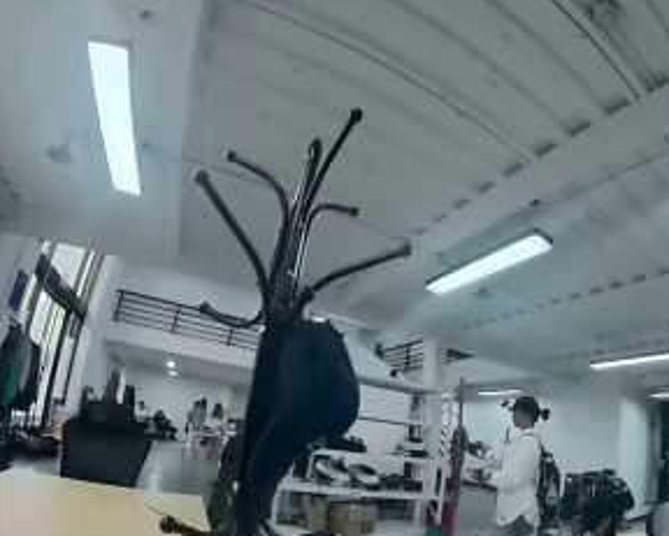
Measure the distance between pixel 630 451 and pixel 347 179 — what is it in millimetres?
5056

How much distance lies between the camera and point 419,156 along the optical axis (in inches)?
86.03

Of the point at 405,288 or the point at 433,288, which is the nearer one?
the point at 433,288

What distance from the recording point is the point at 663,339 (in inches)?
133.66

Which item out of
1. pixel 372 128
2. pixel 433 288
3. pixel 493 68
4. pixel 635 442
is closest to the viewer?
pixel 493 68

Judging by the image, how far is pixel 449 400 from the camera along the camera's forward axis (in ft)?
12.210

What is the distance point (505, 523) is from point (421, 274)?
230.6cm

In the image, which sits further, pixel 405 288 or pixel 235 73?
pixel 405 288

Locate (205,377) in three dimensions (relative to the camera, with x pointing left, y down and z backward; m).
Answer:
(2.041, 1.605, -5.140)

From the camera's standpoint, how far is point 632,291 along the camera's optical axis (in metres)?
2.786

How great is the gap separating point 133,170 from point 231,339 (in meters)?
3.553

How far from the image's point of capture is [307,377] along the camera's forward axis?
46.0 centimetres

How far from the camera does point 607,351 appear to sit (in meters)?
3.859

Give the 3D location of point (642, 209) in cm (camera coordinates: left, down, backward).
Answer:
(-204.9, -54.7, -198.1)

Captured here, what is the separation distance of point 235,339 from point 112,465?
369.6 cm

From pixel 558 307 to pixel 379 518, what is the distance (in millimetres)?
3155

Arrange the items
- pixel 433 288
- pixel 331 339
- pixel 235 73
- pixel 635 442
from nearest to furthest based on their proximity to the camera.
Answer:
pixel 331 339 → pixel 235 73 → pixel 433 288 → pixel 635 442

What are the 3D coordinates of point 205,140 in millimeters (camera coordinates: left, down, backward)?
(832, -861, -2332)

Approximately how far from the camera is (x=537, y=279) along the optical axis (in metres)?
3.057

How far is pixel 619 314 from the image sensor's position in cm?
322.2

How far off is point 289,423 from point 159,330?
17.616 feet

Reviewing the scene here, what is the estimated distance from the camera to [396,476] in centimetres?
340.8

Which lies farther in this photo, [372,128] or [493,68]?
[372,128]
